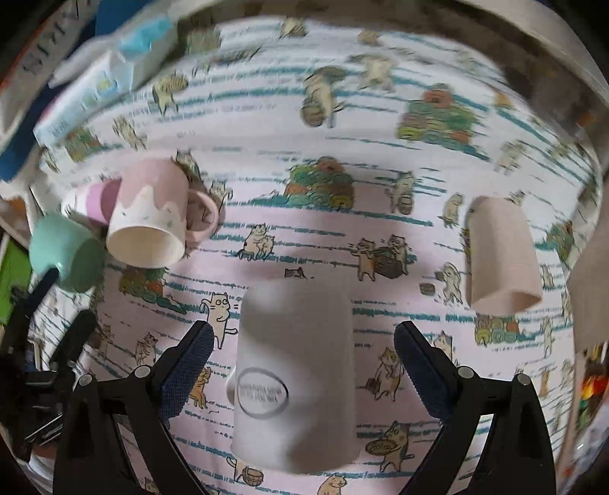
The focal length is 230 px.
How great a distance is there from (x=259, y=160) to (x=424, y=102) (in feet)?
0.532

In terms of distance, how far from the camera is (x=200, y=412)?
15.8cm

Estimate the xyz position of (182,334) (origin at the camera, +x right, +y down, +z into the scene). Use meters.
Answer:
(-0.115, 0.073, 0.190)

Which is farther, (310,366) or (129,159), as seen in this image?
(129,159)

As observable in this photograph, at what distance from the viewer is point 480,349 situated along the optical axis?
16.9cm

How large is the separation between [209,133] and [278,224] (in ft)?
0.377

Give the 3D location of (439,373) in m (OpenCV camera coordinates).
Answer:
(0.048, 0.042, 0.066)

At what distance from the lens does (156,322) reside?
19.5 cm

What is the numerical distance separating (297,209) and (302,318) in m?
0.148

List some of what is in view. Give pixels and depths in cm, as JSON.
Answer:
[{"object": "cat-print cloth", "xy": [343, 244], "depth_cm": 22.3}, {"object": "white mug", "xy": [294, 375], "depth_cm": 10.5}, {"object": "beige cup", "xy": [499, 251], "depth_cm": 15.5}]

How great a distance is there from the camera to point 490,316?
18.1 centimetres

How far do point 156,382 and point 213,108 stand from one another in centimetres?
19.4

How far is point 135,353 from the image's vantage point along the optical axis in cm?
18.0

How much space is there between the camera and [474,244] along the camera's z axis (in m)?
0.200

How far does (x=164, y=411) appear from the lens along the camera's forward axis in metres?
0.056

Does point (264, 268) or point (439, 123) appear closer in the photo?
point (439, 123)

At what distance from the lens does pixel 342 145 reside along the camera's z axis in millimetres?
189

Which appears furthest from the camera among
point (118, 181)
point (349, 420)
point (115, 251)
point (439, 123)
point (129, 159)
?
point (118, 181)
